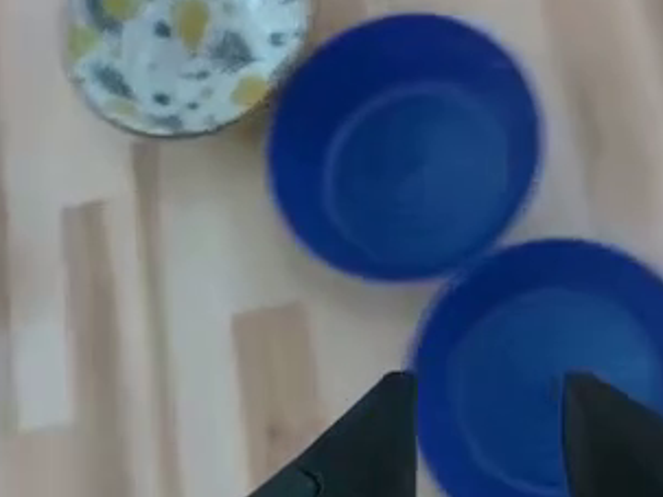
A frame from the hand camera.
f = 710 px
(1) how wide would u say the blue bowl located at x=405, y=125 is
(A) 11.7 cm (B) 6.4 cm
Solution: (A)
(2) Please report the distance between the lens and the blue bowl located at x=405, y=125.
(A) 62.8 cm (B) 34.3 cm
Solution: (B)
